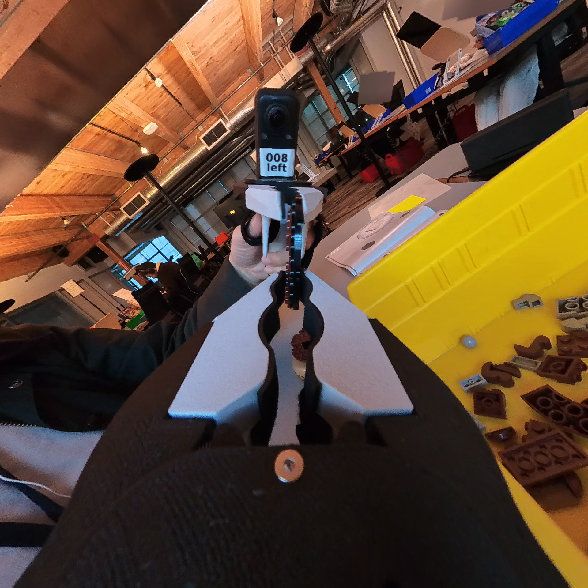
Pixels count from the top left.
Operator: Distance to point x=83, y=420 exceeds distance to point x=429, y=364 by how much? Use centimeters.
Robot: 10.3 cm
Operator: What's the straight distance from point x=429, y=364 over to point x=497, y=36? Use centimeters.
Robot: 237.9 cm
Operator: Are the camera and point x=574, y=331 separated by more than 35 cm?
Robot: No
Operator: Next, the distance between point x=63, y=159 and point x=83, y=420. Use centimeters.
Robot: 531.7 cm
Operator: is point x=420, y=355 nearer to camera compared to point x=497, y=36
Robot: Yes
